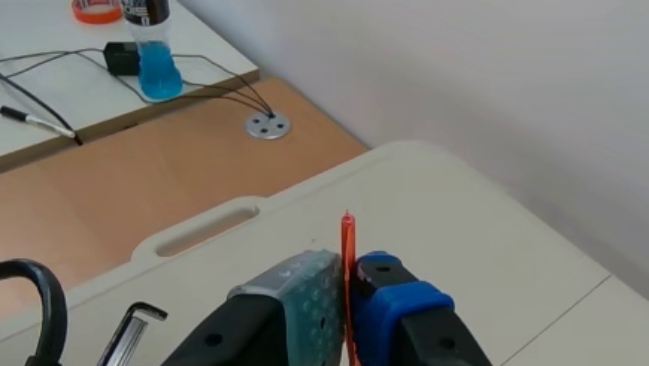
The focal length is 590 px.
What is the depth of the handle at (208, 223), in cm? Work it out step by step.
Real size ~ 13.4 cm
Edge pixels: (133, 259), (263, 198)
Size in the image = sqrt((263 - 133)**2 + (259 - 198)**2) = 144 px
Depth = focal length * real size / size in the image = 590 * 13.4 / 144 = 54.9 cm
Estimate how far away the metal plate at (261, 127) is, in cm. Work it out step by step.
Real size ~ 7.5 cm
Edge pixels: (245, 125), (290, 125)
Size in the image = 290 - 245 = 45 px
Depth = focal length * real size / size in the image = 590 * 7.5 / 45 = 98.3 cm
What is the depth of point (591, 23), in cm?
59.9
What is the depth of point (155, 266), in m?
0.503
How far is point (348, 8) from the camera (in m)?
0.863
